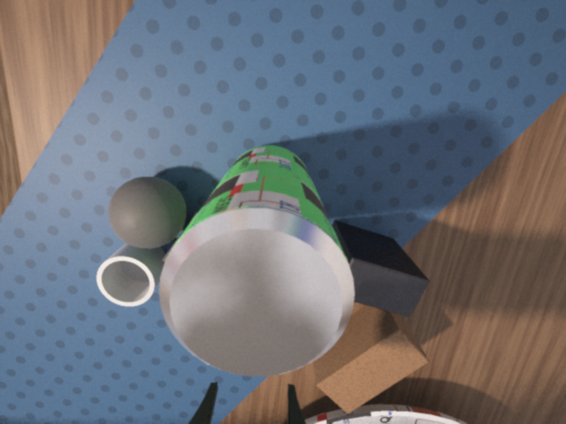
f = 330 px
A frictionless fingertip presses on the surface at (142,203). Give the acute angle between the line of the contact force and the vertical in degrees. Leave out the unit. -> 35
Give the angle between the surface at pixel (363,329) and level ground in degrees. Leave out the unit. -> 90
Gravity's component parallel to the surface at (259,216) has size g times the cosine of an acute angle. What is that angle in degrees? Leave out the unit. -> 45
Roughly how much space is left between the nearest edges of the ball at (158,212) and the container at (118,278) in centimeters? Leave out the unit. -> 0.8
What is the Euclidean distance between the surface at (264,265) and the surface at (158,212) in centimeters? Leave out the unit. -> 11.5
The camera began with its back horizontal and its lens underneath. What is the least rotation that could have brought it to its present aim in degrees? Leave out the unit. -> 19
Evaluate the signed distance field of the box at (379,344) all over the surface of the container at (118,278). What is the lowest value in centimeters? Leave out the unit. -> 12.3
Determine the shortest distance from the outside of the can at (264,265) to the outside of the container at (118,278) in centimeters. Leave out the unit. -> 6.0
